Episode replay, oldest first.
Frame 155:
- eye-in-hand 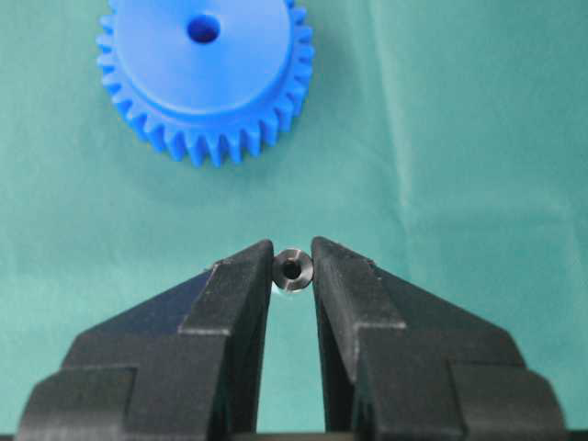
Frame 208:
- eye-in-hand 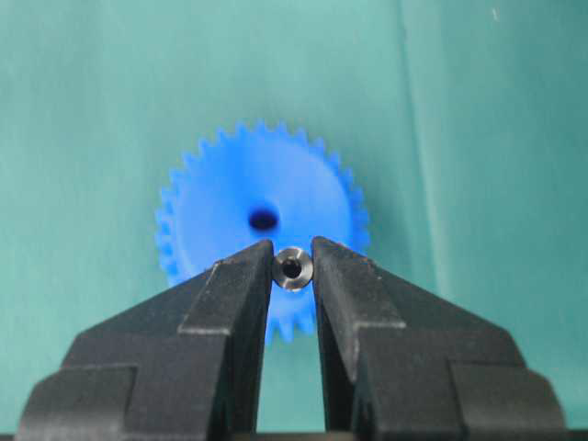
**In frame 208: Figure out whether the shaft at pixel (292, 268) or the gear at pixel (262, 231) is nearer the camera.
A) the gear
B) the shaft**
B

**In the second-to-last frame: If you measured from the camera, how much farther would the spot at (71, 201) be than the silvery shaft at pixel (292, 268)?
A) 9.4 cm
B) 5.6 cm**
A

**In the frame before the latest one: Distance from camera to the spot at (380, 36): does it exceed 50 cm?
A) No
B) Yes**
A

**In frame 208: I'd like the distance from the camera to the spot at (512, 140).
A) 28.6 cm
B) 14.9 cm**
A

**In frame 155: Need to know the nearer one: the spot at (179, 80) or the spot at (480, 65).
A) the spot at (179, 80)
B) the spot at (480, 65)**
A

